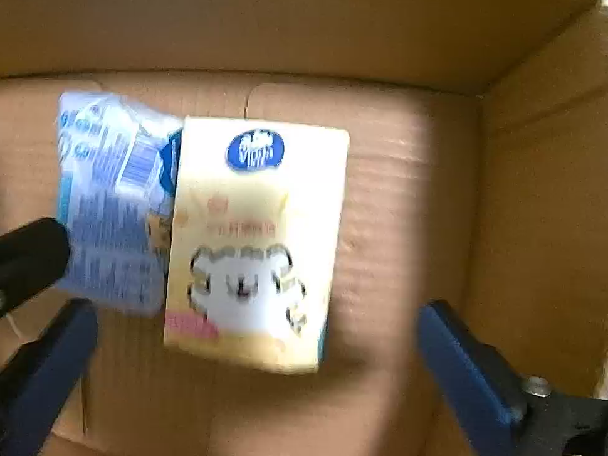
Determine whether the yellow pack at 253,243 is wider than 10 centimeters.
No.
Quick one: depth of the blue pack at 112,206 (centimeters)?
Approximately 15.9 centimeters.
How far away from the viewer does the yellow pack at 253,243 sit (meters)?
Approximately 0.136 meters.
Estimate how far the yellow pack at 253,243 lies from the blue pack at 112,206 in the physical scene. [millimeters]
Approximately 67 millimeters.
